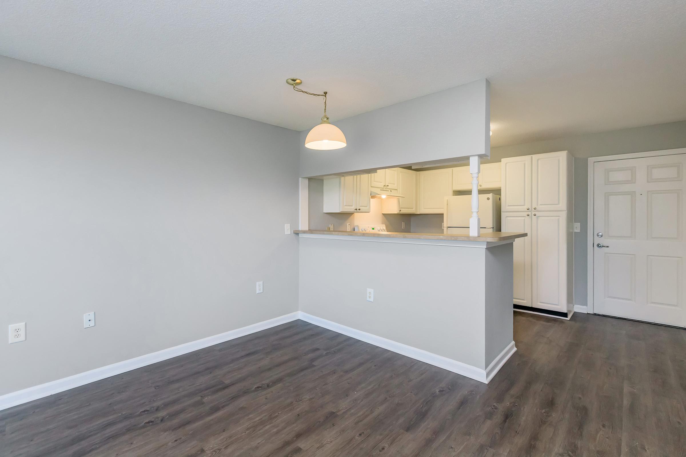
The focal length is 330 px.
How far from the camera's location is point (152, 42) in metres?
2.03

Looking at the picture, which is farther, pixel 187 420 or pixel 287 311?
pixel 287 311

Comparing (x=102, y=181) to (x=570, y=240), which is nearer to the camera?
(x=102, y=181)

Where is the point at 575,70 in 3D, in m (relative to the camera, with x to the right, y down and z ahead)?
(1.72, -1.16, 2.42)

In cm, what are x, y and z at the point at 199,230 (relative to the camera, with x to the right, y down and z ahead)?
(-139, 2, 317)

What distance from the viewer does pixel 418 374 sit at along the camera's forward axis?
104 inches

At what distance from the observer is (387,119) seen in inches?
124

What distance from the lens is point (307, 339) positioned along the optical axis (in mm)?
3410

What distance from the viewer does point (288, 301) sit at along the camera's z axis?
13.1 ft

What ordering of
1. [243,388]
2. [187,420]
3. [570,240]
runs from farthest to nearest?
1. [570,240]
2. [243,388]
3. [187,420]

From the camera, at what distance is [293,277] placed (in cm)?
405

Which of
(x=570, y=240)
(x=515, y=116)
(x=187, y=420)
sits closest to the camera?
(x=187, y=420)

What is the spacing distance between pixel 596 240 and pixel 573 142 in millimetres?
1315

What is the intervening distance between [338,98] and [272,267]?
199 cm

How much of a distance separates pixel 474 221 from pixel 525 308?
97.5 inches

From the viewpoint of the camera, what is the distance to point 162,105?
2912 mm

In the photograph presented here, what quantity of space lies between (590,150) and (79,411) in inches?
227

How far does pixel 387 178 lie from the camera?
4930 millimetres

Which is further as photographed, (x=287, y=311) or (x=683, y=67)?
(x=287, y=311)

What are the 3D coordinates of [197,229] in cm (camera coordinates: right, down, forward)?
(-140, 1, 316)

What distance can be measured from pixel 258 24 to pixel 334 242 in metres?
2.30

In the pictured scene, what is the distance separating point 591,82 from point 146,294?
4.08m

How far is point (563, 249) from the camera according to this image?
156 inches
